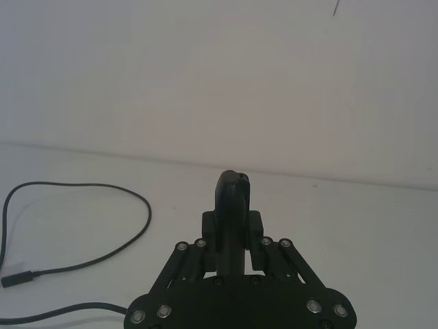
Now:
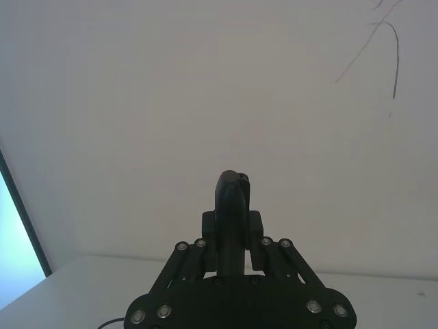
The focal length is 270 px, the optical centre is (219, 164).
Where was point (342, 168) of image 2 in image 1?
[277, 75]
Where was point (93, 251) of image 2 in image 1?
[9, 133]
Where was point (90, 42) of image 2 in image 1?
out of view
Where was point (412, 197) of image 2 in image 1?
[325, 109]
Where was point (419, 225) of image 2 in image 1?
[324, 135]
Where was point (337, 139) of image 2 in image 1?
[279, 45]
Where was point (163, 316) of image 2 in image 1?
on the gripper
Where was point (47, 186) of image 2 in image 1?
out of view
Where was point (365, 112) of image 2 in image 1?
[307, 23]
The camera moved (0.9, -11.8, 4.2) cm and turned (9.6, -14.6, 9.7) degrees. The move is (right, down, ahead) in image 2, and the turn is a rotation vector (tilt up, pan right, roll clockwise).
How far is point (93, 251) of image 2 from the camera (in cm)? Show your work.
Same point in image 1: (9, 133)
Lens distortion: small
Corrected for the turn = (9, 133) rotated by (-9.6, 14.6, -9.7) degrees = (104, 205)
Parallax in y = 205 - 251 = -46 px
Pixels from centre = 205 - 164 = 41 px
Depth = (focal length * move down - pixels from centre * move ahead) / parallax = (270 * (-11.8) - 41 * 4.2) / (-46) = (-3186 - 172.2) / (-46) = -3358.2 / (-46) = 73.0 cm
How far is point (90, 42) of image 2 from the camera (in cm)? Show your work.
Same point in image 1: out of view, so can't triangulate
Estimated depth ~ 50.0 cm
